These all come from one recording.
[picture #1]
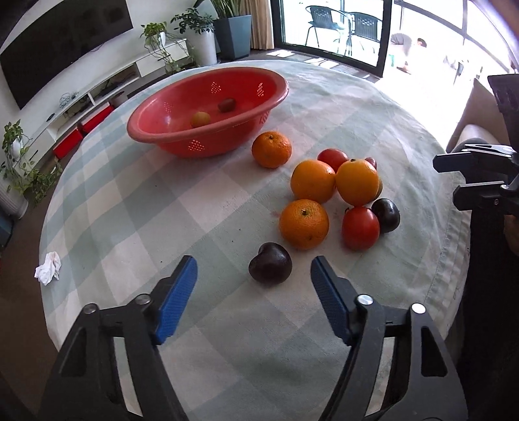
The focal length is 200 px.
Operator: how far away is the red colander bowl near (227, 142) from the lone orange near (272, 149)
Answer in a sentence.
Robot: Measured in 3D, the distance from the lone orange near (272, 149) to the red colander bowl near (227, 142) is 4.3 centimetres.
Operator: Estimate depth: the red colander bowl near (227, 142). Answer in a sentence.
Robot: The estimated depth of the red colander bowl near (227, 142) from the camera is 18.4 centimetres.
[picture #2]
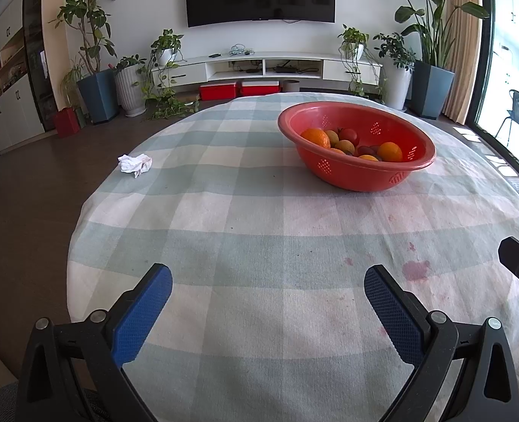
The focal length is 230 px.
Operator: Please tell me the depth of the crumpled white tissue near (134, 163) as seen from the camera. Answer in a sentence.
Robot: The crumpled white tissue near (134, 163) lies at roughly 28.4 centimetres from the camera.
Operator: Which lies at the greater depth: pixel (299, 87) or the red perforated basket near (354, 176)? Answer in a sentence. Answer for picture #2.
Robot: Between pixel (299, 87) and the red perforated basket near (354, 176), the one lying at greater depth is pixel (299, 87).
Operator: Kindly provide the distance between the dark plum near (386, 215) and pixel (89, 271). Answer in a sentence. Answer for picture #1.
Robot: The estimated distance from pixel (89, 271) to the dark plum near (386, 215) is 29.7 centimetres.
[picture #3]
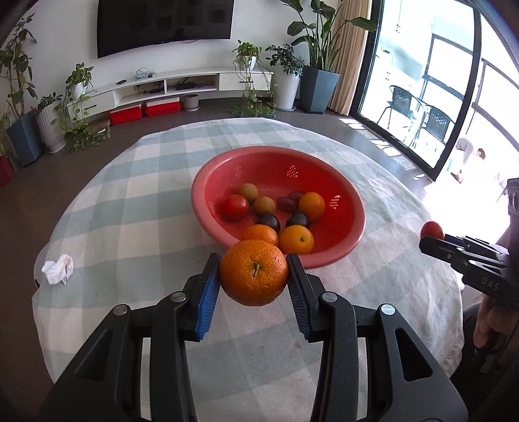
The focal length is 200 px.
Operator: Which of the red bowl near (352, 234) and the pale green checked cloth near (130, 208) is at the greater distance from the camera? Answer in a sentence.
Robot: Of the red bowl near (352, 234) and the pale green checked cloth near (130, 208), the more distant from the viewpoint is the pale green checked cloth.
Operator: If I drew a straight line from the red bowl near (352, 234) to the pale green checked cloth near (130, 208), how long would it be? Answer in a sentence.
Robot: The Euclidean distance from the red bowl near (352, 234) to the pale green checked cloth near (130, 208) measures 27.4 centimetres.
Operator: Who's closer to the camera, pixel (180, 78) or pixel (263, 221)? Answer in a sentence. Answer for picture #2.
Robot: Comparing how far pixel (180, 78) and pixel (263, 221) are from the camera, the nearer is pixel (263, 221).
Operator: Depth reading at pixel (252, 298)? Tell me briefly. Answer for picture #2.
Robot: The range from the camera to pixel (252, 298) is 16.4 centimetres.
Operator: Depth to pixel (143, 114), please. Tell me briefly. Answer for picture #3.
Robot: Pixel (143, 114) has a depth from the camera of 194.2 centimetres.
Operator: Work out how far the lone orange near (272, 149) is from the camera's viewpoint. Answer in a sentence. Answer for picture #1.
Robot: Looking through the camera, the lone orange near (272, 149) is about 18.3 centimetres away.
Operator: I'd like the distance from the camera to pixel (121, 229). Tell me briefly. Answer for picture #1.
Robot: The picture puts pixel (121, 229) at a depth of 18.0 centimetres.
